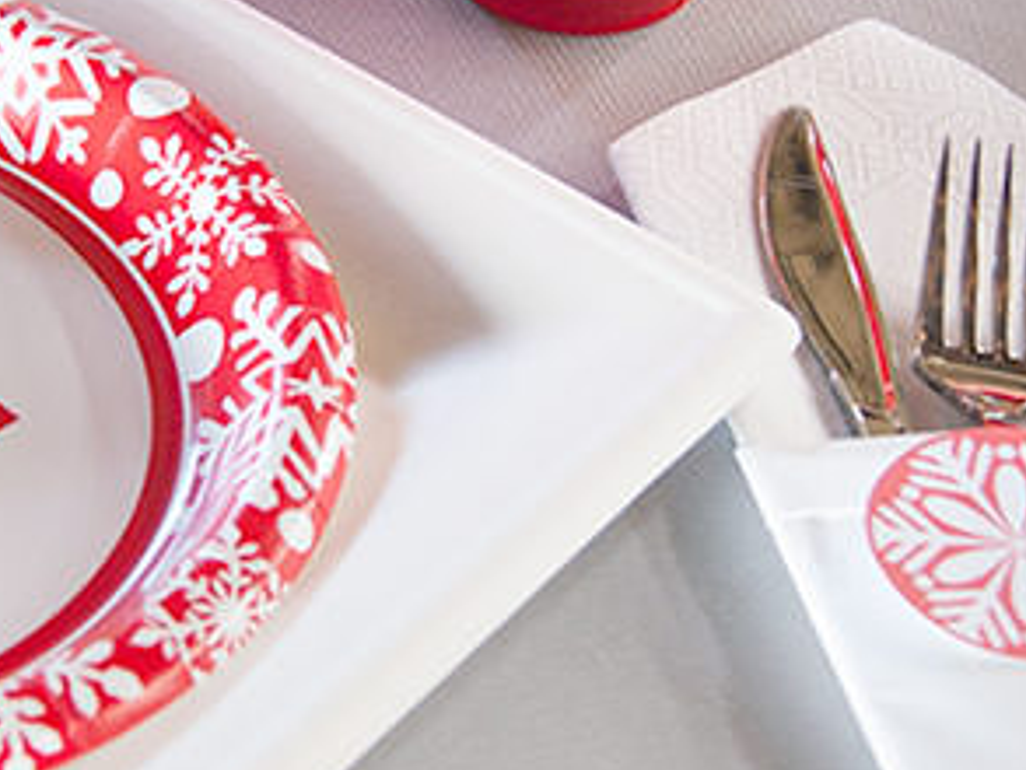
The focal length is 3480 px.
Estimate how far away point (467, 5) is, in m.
0.694
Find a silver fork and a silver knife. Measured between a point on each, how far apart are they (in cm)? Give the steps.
Silver fork: at (1006, 316), depth ≈ 60.1 cm
Silver knife: at (824, 274), depth ≈ 61.0 cm
Gap across the image ≈ 3.0 cm
Depth gap = 61.0 - 60.1 = 0.9 cm
Distance = √(gap across the image² + depth gap²) = √(3.0² + 0.9²) = 3.1 cm
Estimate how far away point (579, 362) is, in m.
0.572
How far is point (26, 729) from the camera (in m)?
0.502
